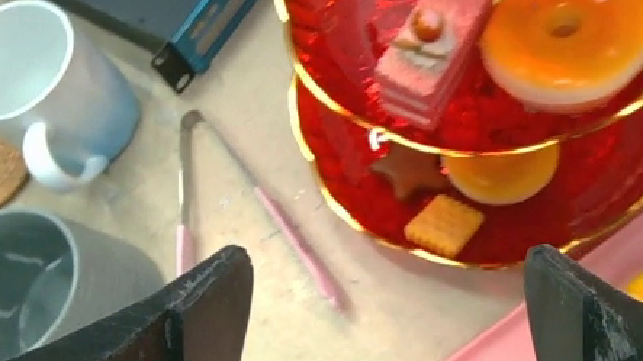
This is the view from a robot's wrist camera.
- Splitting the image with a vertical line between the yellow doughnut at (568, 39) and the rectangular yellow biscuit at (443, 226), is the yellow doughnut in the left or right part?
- right
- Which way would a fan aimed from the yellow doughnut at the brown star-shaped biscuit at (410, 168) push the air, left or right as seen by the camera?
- left
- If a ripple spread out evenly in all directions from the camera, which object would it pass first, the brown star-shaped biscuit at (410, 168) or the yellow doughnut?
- the yellow doughnut
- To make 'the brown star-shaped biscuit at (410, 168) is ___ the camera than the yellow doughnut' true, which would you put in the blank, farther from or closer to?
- farther from
